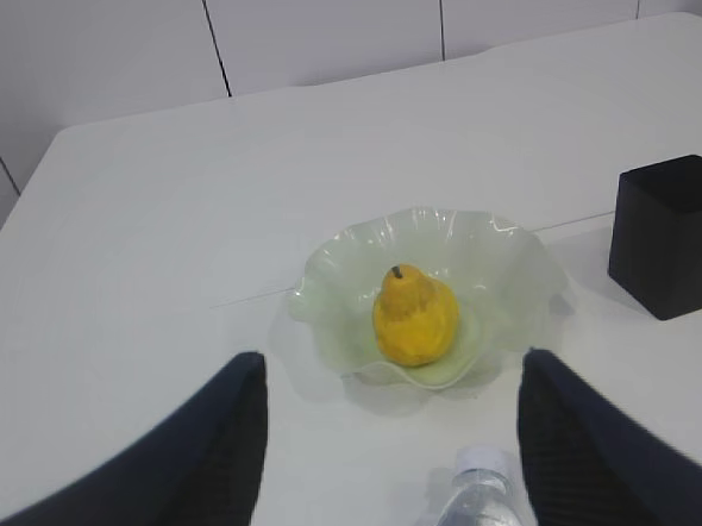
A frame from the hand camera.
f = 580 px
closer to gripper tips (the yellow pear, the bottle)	the bottle
